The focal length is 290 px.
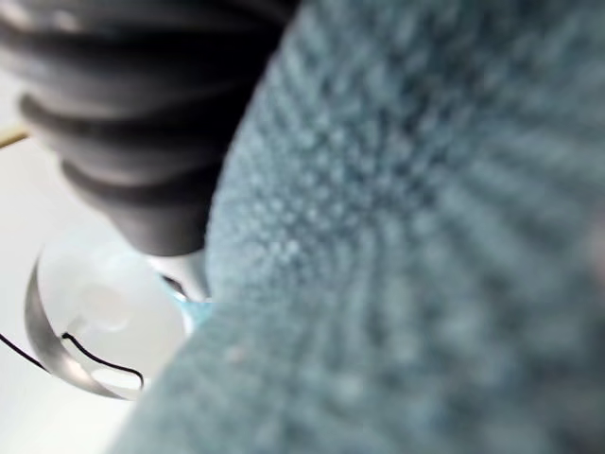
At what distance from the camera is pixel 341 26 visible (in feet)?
0.21

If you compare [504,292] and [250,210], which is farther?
[250,210]

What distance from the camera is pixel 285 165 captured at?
8.0cm

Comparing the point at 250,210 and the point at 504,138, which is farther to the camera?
the point at 250,210

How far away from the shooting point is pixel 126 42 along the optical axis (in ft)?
0.26

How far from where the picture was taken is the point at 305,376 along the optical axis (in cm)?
6.8

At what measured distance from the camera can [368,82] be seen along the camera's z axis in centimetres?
6.8

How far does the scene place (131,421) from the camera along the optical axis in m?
0.07

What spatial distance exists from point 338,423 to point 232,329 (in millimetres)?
37

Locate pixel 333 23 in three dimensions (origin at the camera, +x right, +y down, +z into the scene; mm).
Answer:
(9, -50, 65)

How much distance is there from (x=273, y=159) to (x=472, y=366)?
0.07 meters

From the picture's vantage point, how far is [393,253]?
0.258 ft

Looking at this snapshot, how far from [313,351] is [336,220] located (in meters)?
0.04

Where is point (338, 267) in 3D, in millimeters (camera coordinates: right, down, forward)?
(12, 8, 80)

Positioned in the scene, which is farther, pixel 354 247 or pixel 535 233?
pixel 354 247

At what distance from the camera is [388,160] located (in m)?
0.08

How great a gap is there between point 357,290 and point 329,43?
6.1 cm

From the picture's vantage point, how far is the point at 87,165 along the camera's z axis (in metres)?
0.11

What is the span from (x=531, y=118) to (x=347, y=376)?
0.07m

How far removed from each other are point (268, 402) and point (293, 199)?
0.05 metres

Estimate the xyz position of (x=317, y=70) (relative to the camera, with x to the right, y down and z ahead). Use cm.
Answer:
(0.5, -4.0, 6.7)
